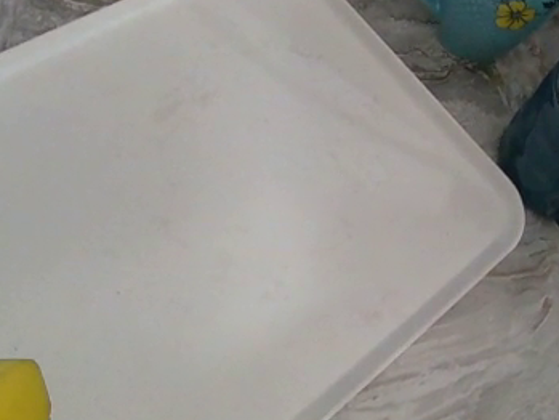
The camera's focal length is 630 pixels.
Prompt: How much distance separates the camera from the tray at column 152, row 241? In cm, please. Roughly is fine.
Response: 35 centimeters

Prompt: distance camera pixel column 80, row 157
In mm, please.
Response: 365 millimeters

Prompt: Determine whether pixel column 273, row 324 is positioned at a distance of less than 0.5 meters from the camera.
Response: Yes

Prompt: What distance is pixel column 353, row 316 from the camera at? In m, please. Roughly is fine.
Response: 0.35 meters

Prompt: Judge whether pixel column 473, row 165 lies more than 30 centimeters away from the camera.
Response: Yes

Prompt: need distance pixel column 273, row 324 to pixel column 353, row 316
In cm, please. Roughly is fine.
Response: 4 centimeters

